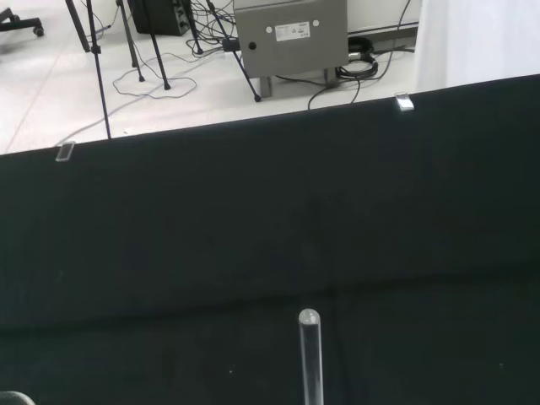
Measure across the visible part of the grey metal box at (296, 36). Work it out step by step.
Real size ≈ 43.4 cm
Edge pixels: (240, 39), (347, 35)
Apparent size = √((347 - 240)² + (39 - 35)²) = 107 px
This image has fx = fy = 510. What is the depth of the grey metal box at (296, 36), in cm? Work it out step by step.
Distance from the camera = focal length · real size / apparent size = 510 · 43.4 / 107 = 206.9 cm
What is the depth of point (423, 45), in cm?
153.4
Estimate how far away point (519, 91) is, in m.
0.731
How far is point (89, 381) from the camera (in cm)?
46.6
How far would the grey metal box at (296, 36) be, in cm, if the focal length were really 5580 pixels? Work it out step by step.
Distance from the camera = focal length · real size / apparent size = 5580 · 43.4 / 107 = 2263.3 cm
